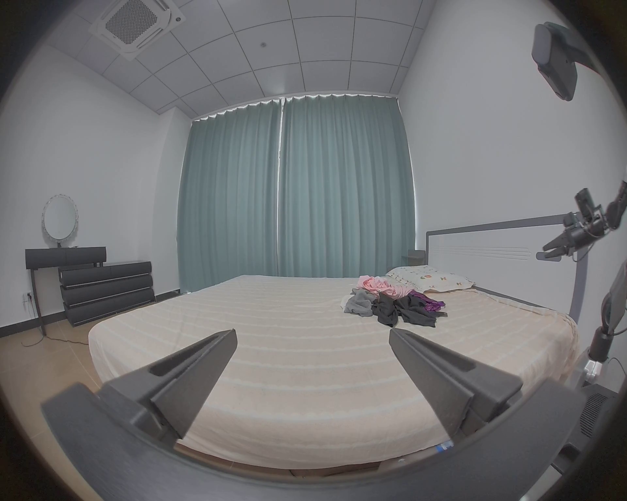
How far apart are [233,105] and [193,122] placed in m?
0.835

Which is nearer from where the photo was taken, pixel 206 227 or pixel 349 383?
pixel 349 383

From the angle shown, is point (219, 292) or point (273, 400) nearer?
point (273, 400)

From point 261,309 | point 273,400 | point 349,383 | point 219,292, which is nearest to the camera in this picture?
point 273,400

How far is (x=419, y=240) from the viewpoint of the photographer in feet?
5.876

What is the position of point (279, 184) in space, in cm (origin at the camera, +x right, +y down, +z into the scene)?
(-41.9, -81.3, 198.3)

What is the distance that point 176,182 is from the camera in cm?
203.9

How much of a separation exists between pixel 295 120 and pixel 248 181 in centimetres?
106.8

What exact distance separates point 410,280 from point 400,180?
1.355 metres

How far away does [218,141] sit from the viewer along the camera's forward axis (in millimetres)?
2054

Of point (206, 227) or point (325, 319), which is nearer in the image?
point (325, 319)

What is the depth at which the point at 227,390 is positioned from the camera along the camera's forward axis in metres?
0.285

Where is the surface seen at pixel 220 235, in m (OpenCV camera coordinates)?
(-1.235, -0.206, 2.088)

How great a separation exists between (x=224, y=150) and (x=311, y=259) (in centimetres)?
198.1

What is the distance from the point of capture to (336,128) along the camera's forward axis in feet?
6.266

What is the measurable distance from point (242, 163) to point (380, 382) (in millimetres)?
2519

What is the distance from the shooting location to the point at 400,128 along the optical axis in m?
1.819

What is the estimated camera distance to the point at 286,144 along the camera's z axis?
1.967 m

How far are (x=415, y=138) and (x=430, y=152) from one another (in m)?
0.415

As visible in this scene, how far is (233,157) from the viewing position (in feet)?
6.683

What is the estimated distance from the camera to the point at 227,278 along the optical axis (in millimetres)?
2105

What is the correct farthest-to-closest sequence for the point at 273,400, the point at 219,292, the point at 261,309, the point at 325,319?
the point at 219,292 → the point at 261,309 → the point at 325,319 → the point at 273,400

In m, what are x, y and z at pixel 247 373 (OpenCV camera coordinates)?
(-0.166, 0.310, 0.351)
